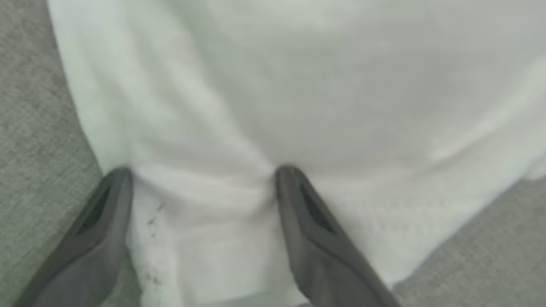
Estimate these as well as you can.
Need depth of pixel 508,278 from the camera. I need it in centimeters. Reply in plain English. About 12.2 cm.
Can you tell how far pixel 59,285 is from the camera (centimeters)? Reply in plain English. It's roughly 6.3 cm from the lens.
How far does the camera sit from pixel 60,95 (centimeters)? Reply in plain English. Its depth is about 7.0 cm.
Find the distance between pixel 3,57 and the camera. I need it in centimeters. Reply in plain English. Depth: 6.6 cm.
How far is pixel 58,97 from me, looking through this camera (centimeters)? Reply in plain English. Looks like 7.0 cm.
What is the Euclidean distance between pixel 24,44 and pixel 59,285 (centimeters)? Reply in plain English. ~4.6 cm
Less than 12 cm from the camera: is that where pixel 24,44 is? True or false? True.
